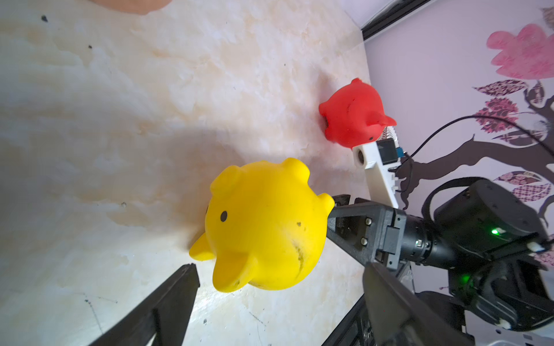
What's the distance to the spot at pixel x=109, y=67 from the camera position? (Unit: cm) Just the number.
16.0
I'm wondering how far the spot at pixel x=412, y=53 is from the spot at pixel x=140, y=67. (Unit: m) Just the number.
0.793
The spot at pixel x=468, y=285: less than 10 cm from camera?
no
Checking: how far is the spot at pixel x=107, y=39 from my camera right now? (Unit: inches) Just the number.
6.4
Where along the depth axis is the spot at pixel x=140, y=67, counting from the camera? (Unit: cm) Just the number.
17.6
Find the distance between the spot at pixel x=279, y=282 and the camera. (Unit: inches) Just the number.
5.3
